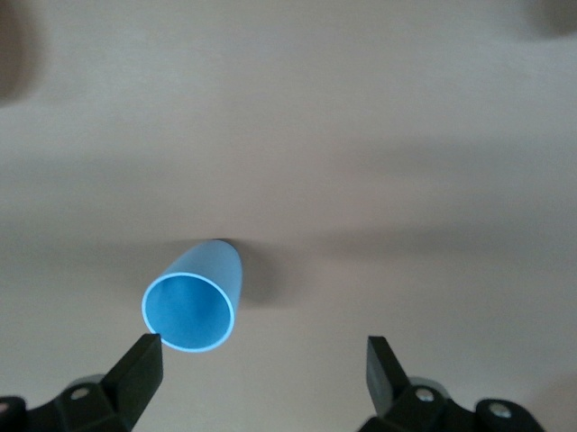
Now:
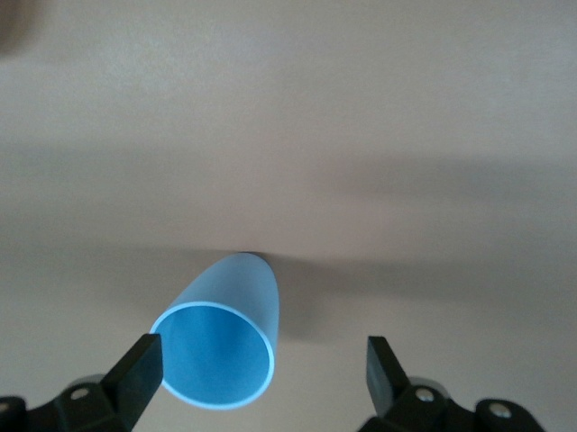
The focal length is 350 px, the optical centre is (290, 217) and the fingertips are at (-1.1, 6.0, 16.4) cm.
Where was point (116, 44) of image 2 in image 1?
[99, 86]
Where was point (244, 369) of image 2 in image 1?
[216, 322]
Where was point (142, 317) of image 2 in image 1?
[136, 295]
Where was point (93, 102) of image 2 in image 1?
[84, 131]
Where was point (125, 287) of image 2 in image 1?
[120, 273]
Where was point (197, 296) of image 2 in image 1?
[178, 270]
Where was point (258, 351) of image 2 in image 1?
[225, 309]
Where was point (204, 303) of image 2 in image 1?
[183, 274]
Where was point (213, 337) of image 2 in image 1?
[192, 301]
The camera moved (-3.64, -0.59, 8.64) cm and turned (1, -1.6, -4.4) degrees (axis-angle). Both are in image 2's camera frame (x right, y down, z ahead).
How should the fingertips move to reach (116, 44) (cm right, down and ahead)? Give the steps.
In image 1: (99, 86)
Lens distortion: small
Corrected for the turn = (99, 86) rotated by (-1, 1.6, 4.4) degrees = (123, 81)
Disparity in y = 81 - 44 = 37 px
Pixels from centre = 81 - 217 = -136 px
Depth = (focal length × move down - pixels from centre × move ahead) / disparity = (350 × (-0.59) - (-136) × 8.64) / 37 = (-206.5 - (-1175.04)) / 37 = 968.54 / 37 = 26.2 cm
Right of the camera ≈ -13.2 cm
Down from the camera ≈ -13.1 cm
Offset = (right, down, depth) - fingertips = (-13.2, -13.1, 26.2) - (-1.1, 6.0, 16.4) = (-12.1, -19.1, 9.8) cm
Would closing now pinch that exact spot? no
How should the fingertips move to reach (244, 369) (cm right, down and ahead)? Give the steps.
In image 1: (216, 322)
Lens distortion: small
Corrected for the turn = (216, 322) rotated by (-1, 1.6, 4.4) degrees = (218, 322)
Disparity in y = 322 - 369 = -47 px
Pixels from centre = 322 - 217 = 105 px
Depth = (focal length × move down - pixels from centre × move ahead) / disparity = (350 × (-0.59) - 105 × 8.64) / (-47) = (-206.5 - 907.2) / (-47) = -1113.7 / (-47) = 23.7 cm
Right of the camera = (x - centre x) × depth / focal length = (244 - 290) × 23.7 / 350 = -3.1 cm
Down from the camera = (y - centre y) × depth / focal length = (369 - 217) × 23.7 / 350 = 10.3 cm
Offset = (right, down, depth) - fingertips = (-3.1, 10.3, 23.7) - (-1.1, 6.0, 16.4) = (-2.0, 4.3, 7.3) cm
Would closing now pinch that exact spot? no
